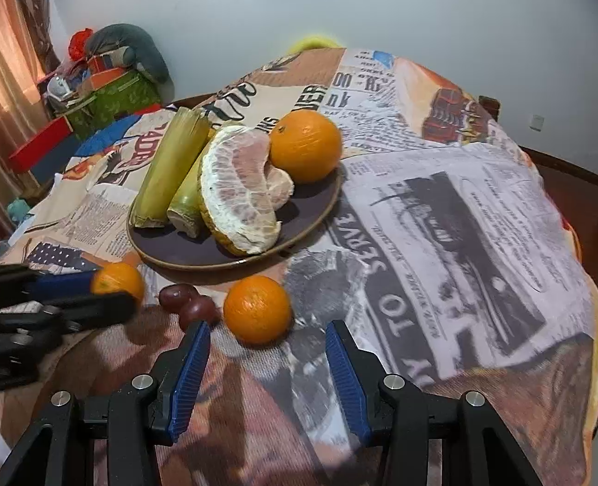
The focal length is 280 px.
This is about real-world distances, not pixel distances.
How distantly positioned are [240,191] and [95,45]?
6.025 ft

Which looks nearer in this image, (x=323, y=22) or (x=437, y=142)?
(x=437, y=142)

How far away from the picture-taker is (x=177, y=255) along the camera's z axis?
0.199 metres

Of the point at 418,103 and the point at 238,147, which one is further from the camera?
the point at 418,103

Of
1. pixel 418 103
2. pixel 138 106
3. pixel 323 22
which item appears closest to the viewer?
pixel 418 103

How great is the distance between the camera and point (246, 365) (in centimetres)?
14.4

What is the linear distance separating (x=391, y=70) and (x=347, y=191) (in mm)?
418

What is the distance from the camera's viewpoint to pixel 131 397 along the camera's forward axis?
0.201 feet

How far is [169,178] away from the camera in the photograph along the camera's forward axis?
212 mm

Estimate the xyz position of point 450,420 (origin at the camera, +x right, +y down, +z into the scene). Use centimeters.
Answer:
(4.6, 4.9, 6.2)

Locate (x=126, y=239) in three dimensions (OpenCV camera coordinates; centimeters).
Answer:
(-15.8, -0.5, 22.9)

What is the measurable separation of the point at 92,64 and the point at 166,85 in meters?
0.513

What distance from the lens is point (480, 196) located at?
23.6 centimetres

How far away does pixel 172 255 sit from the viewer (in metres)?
0.198

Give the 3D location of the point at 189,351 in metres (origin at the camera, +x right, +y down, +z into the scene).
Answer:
(-0.037, 0.038, 0.089)

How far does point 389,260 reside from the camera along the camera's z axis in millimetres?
183

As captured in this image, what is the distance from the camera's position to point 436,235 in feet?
0.654

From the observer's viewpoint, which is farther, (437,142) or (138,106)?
(138,106)

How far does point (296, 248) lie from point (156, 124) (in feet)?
3.053

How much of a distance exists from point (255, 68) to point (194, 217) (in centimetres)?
146.1

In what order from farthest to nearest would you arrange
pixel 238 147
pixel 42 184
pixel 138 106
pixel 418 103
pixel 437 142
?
pixel 138 106
pixel 42 184
pixel 418 103
pixel 437 142
pixel 238 147

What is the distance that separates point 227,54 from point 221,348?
1596mm

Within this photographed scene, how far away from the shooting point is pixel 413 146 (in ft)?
0.974
